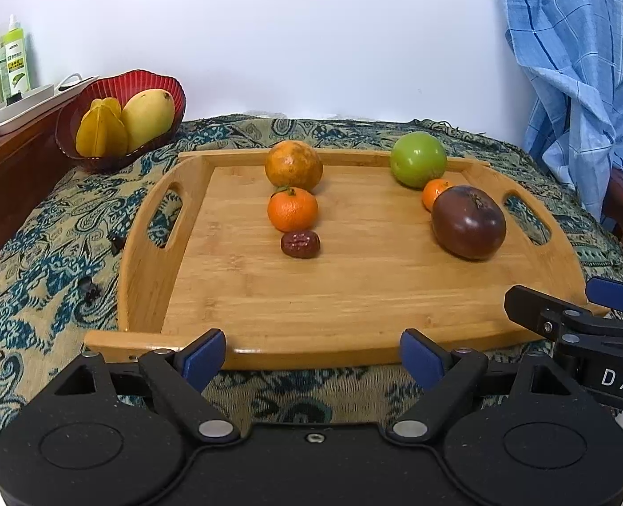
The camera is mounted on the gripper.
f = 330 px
[request] What's the depth to the surface at (408, 308)?
[reply] Roughly 21.4cm
[request] I'm checking: the surface at (408, 425) further than 13cm from the camera? Write 1 for yes and 0 for no.
[reply] 0
[request] Estimate how far from the lens the surface at (346, 225) is.
[reply] Roughly 28.1cm
[request] Out of the surface at (373, 374) and the surface at (373, 215), which one is the farther away?
[reply] The surface at (373, 215)
